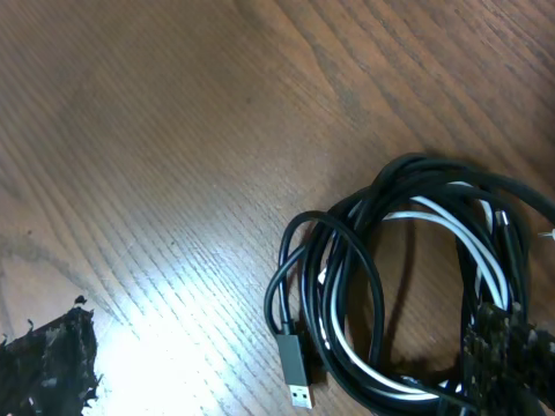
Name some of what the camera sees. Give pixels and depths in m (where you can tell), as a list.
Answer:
- black plug (300,376): 0.196 m
- white cable (441,217)

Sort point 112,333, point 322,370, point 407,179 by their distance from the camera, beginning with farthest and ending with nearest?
1. point 112,333
2. point 322,370
3. point 407,179

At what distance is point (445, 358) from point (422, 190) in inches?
3.60

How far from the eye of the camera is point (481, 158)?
19.9cm

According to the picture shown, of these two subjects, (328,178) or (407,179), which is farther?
(328,178)

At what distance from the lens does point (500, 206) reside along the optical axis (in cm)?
17.5

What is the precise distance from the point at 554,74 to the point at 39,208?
31.0 centimetres

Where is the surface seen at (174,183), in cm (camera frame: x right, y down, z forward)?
(-6.2, -1.5, 22.5)

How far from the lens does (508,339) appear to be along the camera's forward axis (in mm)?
79

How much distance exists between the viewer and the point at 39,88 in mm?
244

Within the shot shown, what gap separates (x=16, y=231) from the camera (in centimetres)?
24.0

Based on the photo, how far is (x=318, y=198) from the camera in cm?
21.1

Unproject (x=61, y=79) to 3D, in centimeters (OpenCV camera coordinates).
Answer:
(-14.1, -8.4, 24.2)

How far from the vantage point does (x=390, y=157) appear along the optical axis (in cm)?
20.6

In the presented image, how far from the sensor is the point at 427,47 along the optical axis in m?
0.207

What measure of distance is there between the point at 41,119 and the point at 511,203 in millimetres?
286

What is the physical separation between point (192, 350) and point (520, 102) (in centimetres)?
22.7
